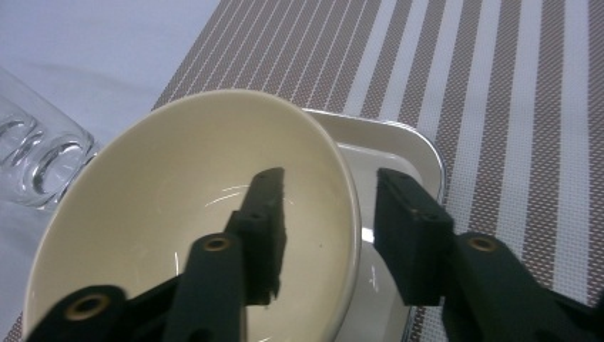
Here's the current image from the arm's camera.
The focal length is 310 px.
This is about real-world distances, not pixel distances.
The distance separating pixel (289, 126) and pixel (479, 157) is roughly 10.1 cm.
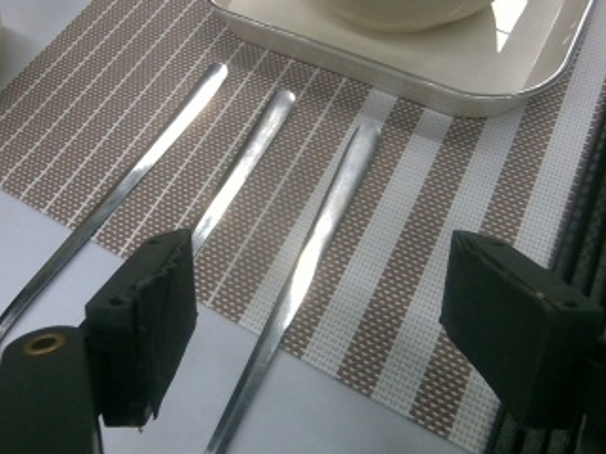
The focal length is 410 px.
The distance separating pixel (245, 256) and pixel (603, 407) is roughly 10.1 cm.
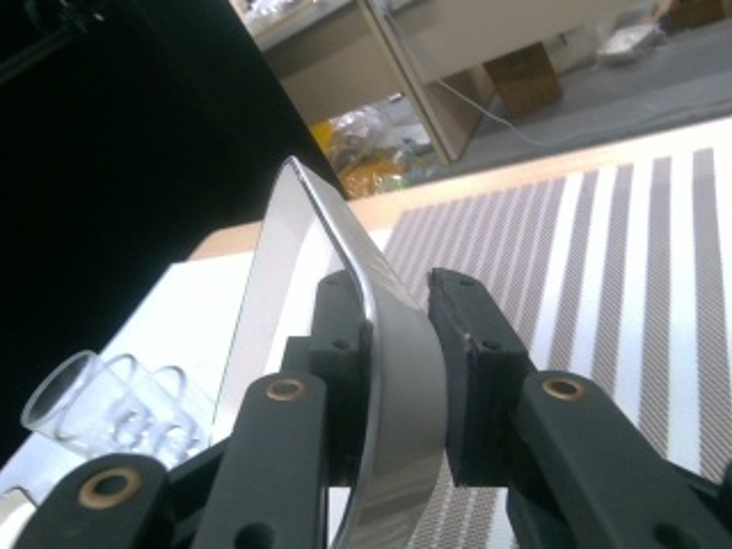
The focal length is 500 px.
The distance separating pixel (582, 273) and pixel (97, 307) is roughly 118.6 cm.
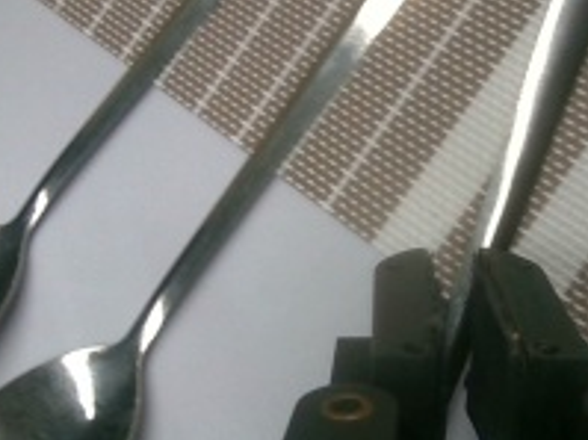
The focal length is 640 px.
The distance separating pixel (220, 72) and pixel (19, 143) is roughly 5.3 cm.
